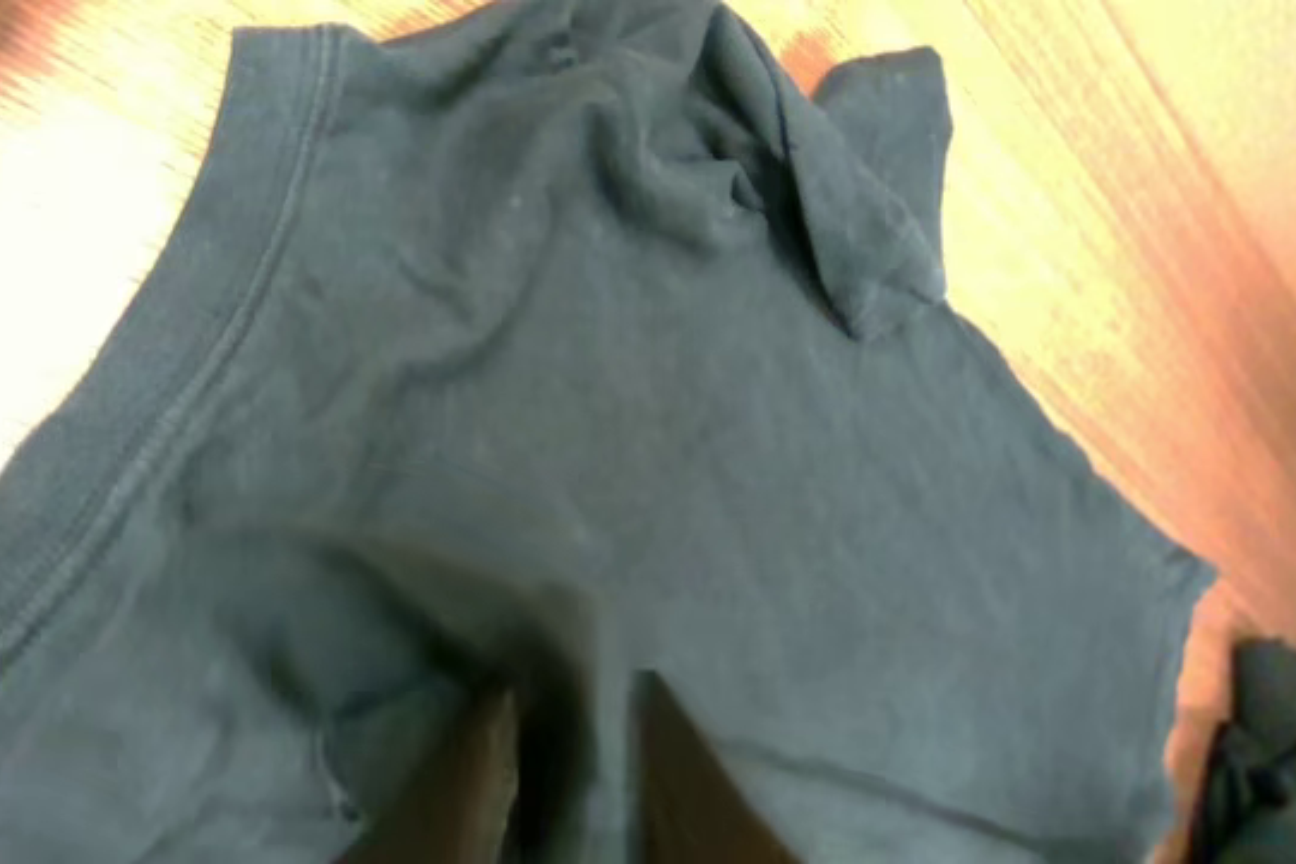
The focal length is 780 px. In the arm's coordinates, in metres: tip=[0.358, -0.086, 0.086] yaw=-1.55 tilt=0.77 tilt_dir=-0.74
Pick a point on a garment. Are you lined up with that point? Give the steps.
Garment: pixel (543, 416)
Where the gripper would land if lowered straight down: (333, 607)
Offset right in the image ≈ 0.056 m
Offset up in the image ≈ 0.047 m
Image right, in the arm's axes = (cos(yaw), sin(yaw)) = (cos(-1.55), sin(-1.55)) = (0.021, -1.000)
Image up, in the arm's axes = (-sin(yaw), cos(yaw)) = (1.000, 0.021)
Move = offset right × image right + offset up × image up = 0.056 × (0.021, -1.000) + 0.047 × (1.000, 0.021) = (0.048, -0.055) m
Target = tip + move = (0.358, -0.086) + (0.048, -0.055) = (0.406, -0.141) m
Distance to move = √(0.048² + (-0.055)²) = 0.073 m
Lined up (within 0.02 m)? 0.073 ≥ 0.02, so no
